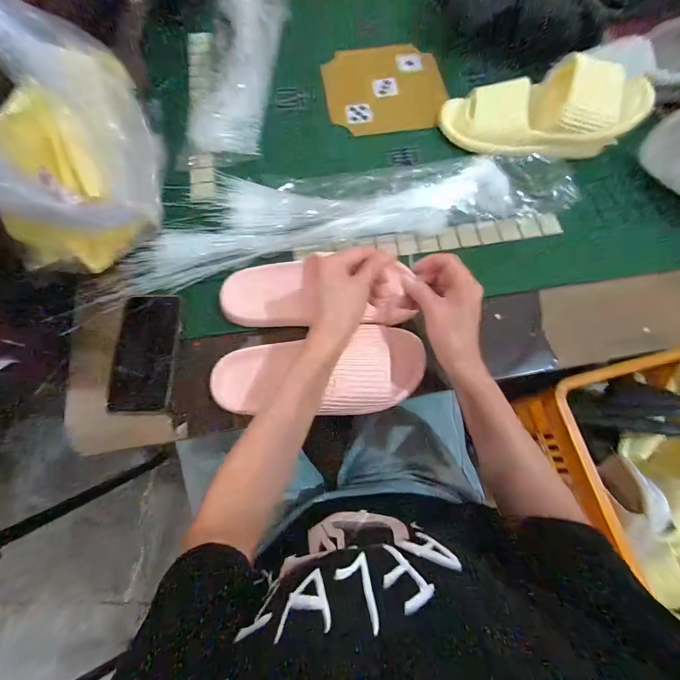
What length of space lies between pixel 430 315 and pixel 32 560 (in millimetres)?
1077

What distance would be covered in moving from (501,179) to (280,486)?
1.700 feet

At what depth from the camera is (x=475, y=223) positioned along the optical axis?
48.5 cm

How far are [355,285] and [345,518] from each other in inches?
9.52

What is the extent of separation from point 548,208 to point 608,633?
19.20 inches

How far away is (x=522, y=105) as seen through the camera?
0.501 metres

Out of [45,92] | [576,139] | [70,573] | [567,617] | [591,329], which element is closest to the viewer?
[567,617]

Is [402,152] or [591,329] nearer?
[402,152]

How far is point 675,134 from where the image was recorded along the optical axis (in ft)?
1.542

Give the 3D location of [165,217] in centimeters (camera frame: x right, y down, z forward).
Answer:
(-25.7, -18.0, 47.7)

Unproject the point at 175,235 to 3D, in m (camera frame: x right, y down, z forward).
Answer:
(-0.240, -0.153, 0.475)

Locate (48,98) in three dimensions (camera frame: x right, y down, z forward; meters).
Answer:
(-0.320, -0.265, 0.356)

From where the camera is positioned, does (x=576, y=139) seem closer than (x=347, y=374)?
No

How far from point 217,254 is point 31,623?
95.3 centimetres

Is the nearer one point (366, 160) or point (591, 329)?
point (366, 160)

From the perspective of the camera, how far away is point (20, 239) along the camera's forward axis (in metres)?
0.403

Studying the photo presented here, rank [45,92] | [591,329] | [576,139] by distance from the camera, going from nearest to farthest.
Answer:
1. [45,92]
2. [576,139]
3. [591,329]

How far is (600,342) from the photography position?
0.620m

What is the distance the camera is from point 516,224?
0.478 meters

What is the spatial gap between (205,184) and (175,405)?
0.344 metres

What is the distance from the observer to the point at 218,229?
49.1 cm

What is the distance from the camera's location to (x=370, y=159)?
0.548 meters

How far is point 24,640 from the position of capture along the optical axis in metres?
0.716
